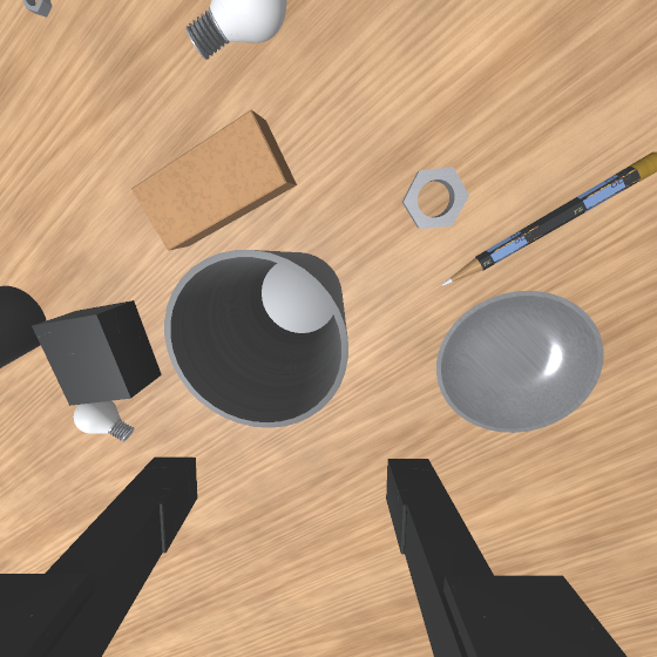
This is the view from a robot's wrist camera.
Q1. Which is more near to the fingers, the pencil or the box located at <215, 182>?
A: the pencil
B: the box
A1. B

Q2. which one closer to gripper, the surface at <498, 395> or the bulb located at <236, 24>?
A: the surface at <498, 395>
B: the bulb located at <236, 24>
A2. A

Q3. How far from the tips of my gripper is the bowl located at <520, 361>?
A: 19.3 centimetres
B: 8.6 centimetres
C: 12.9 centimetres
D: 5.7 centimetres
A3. A

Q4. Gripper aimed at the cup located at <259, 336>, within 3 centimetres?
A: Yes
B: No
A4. B

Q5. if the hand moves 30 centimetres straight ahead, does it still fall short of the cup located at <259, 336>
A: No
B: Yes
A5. A

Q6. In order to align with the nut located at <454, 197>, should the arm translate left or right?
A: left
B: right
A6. B

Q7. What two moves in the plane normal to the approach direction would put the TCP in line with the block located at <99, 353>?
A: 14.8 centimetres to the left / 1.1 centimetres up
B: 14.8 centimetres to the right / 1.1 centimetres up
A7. A

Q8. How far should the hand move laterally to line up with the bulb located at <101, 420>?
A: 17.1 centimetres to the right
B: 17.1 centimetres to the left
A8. B

